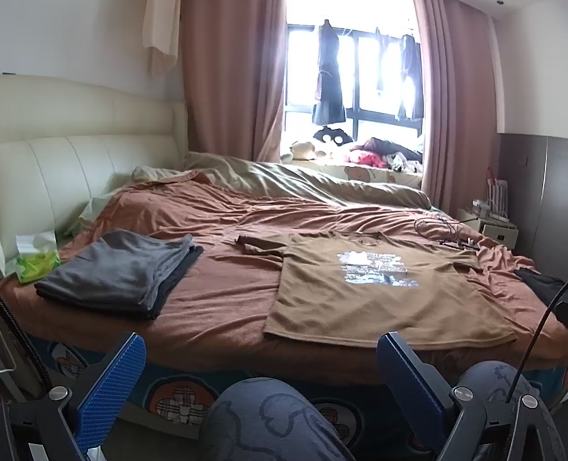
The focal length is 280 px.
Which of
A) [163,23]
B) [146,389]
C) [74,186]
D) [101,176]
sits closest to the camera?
[146,389]

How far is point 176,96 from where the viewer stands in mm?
1748

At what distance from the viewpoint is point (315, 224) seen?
43.94 inches

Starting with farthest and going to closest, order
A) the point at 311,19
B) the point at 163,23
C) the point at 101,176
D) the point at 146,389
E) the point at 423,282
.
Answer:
the point at 311,19, the point at 163,23, the point at 101,176, the point at 423,282, the point at 146,389

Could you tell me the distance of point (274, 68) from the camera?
1.639 m

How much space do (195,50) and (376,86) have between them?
1.663m

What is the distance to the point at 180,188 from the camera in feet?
3.840

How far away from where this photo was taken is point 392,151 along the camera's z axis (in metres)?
2.206

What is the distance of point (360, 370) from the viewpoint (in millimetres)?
388

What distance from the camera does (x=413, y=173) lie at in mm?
2079

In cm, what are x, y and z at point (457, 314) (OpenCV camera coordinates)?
(36.8, 16.5, 48.1)

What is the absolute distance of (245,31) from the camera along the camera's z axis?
1.469 meters

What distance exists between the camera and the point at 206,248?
80.4cm

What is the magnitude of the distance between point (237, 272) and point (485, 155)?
2.219m

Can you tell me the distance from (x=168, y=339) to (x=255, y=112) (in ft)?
5.823

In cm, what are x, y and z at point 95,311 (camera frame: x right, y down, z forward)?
(-32.9, 13.9, 39.0)

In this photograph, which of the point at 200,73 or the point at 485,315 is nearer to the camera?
the point at 485,315

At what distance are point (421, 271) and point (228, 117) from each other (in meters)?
1.586

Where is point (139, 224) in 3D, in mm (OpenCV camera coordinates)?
(-483, -26, 844)

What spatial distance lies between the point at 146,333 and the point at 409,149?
2.427 metres

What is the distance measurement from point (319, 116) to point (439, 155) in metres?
1.023

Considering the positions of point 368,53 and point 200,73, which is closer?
point 200,73
